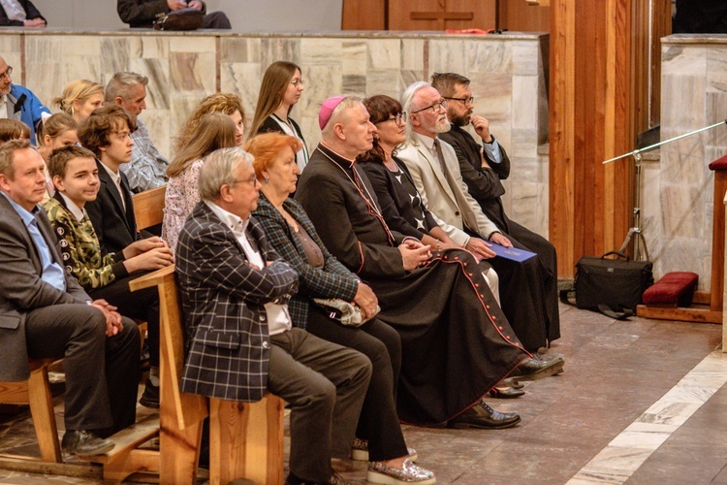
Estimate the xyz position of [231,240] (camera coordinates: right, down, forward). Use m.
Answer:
(-0.44, -0.01, 6.53)

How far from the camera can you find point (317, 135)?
42.9 ft

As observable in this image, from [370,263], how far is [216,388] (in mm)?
1629

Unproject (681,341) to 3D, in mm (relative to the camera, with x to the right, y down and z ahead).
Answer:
(1678, 524, 10363)

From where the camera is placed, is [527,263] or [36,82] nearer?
[527,263]

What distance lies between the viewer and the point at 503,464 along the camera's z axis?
7369 mm

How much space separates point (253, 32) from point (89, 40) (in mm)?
1247

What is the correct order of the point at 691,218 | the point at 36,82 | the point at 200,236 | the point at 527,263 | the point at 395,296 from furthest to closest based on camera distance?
the point at 36,82, the point at 691,218, the point at 527,263, the point at 395,296, the point at 200,236

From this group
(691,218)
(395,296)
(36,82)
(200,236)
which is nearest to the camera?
(200,236)

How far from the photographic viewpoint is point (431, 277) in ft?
26.6

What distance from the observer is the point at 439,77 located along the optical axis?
10.4 meters

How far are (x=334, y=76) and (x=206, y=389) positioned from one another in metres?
6.60

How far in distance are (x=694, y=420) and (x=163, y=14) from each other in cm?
661

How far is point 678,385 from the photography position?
9.03 m

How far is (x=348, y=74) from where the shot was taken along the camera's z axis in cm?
1285

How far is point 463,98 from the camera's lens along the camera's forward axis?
10344 millimetres

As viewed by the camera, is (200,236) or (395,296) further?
(395,296)

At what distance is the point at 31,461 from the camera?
7.19 metres

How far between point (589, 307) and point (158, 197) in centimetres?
390

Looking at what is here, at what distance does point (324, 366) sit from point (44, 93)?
7.47 m

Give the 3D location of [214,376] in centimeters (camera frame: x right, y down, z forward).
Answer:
(-49, 44, 649)

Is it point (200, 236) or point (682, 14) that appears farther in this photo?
point (682, 14)

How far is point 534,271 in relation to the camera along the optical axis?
962 centimetres
